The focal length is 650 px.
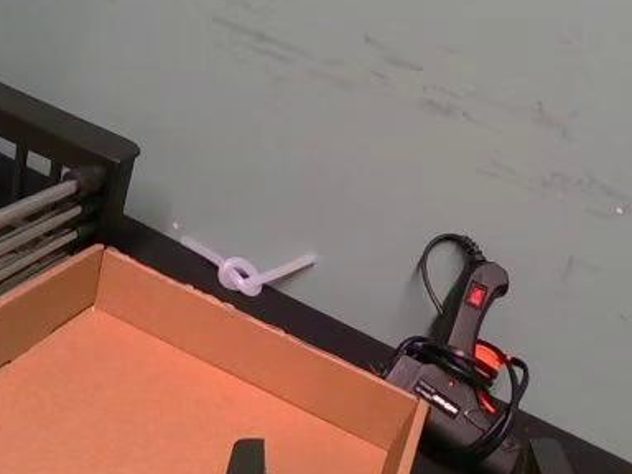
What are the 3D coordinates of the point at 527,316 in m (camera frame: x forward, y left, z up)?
(0.396, -0.133, -0.050)

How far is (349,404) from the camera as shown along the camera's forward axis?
13.64 inches

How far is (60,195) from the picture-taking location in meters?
0.33

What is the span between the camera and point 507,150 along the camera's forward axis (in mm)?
368

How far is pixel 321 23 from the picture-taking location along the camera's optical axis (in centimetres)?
38.9

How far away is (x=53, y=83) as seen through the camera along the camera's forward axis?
0.48 metres

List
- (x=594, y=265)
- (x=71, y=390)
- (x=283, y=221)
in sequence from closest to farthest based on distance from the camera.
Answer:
(x=71, y=390) → (x=594, y=265) → (x=283, y=221)

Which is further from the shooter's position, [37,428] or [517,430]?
[517,430]

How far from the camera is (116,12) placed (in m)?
0.44

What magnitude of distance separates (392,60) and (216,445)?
0.764ft

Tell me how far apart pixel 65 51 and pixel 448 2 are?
27.0 cm

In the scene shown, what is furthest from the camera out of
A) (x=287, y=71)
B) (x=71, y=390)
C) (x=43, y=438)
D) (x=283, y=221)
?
(x=283, y=221)

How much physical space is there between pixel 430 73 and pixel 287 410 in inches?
8.14

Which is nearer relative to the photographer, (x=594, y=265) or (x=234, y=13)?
(x=594, y=265)

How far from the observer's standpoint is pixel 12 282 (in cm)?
33.0

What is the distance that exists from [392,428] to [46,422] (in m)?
0.17

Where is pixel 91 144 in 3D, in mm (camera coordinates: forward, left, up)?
(366, 121, 50)

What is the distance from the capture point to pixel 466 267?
39.3cm

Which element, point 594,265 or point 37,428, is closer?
point 37,428

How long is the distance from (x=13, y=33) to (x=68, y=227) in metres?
0.20

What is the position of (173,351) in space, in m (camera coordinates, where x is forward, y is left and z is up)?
(0.369, 0.079, -0.064)

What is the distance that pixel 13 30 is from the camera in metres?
0.48

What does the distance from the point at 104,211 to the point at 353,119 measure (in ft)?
0.50
